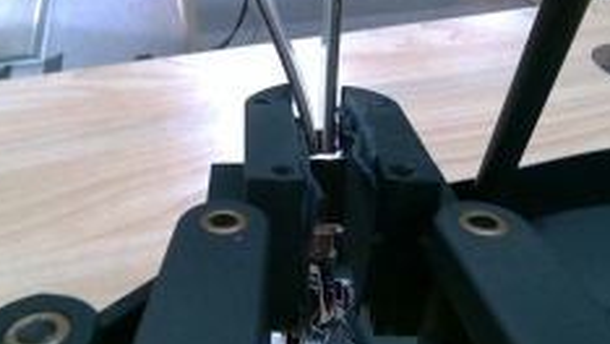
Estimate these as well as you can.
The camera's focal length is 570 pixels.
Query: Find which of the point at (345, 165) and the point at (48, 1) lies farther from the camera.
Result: I'd go with the point at (48, 1).
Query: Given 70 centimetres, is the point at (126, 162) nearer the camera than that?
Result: Yes.
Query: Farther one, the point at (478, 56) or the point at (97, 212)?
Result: I think the point at (478, 56).
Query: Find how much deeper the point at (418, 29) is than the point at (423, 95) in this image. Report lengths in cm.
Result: The point at (418, 29) is farther by 5.9 centimetres.
